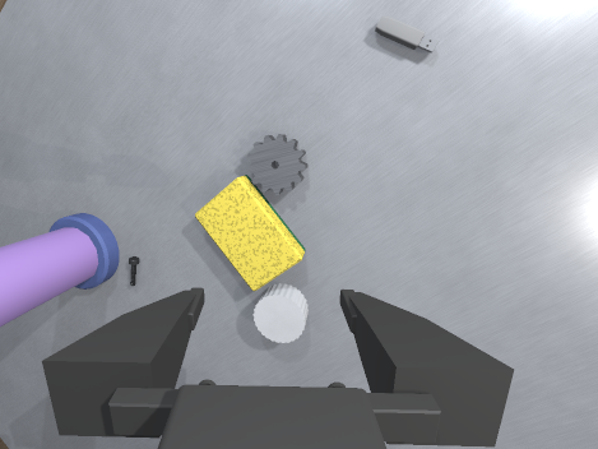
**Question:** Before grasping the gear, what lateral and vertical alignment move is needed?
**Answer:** 0 centimeters to the left, 4 centimeters up

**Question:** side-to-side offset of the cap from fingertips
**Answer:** 1 centimeter to the right

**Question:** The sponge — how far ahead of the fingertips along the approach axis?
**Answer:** 14 centimeters

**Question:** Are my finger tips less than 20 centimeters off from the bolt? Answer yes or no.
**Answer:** no

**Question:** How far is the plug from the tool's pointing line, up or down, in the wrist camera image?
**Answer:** 14 centimeters up

